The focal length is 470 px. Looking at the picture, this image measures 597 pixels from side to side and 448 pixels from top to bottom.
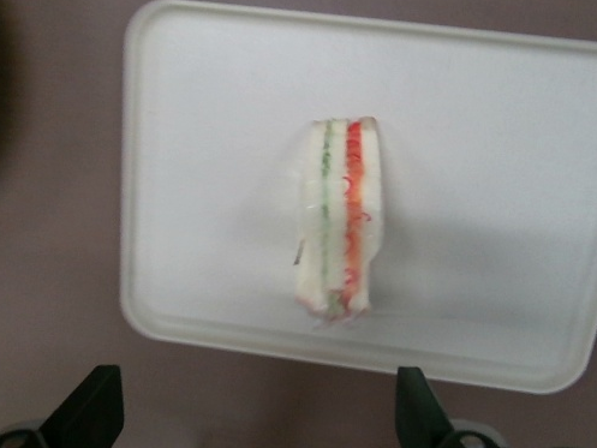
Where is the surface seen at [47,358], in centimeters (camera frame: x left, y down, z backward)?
(22.9, 12.3, -42.2)

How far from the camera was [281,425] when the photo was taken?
0.41 metres

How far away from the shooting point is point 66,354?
0.42 meters

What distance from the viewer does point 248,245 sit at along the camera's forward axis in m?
0.38

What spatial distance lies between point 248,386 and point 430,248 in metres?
0.20

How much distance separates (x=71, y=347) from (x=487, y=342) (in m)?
0.36

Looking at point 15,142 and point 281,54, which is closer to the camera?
point 281,54

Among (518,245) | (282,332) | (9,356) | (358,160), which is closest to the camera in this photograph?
(358,160)

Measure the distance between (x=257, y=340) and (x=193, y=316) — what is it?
58 mm

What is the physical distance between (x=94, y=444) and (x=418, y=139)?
0.29 meters

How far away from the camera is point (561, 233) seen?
351mm

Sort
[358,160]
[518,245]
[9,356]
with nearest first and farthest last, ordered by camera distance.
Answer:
[358,160], [518,245], [9,356]

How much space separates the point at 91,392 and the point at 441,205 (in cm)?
28.8

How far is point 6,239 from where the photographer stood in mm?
397

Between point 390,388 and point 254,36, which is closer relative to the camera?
point 254,36

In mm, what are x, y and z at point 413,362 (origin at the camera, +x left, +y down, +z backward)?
(-96, 115, -387)

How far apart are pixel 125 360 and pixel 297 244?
191 millimetres

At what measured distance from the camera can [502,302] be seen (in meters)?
0.37

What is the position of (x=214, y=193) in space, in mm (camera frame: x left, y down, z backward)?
(67, -24, -370)

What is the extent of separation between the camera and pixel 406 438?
13.3 cm

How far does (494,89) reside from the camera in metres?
0.33

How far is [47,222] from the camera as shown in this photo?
390 mm

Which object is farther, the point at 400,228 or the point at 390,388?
the point at 390,388
